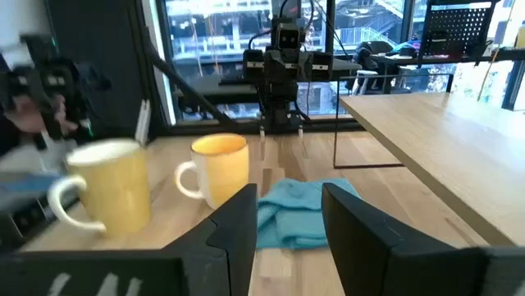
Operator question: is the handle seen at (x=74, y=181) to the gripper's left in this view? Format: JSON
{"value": true}

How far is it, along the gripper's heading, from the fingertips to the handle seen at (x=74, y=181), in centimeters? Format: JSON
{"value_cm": 18.5}

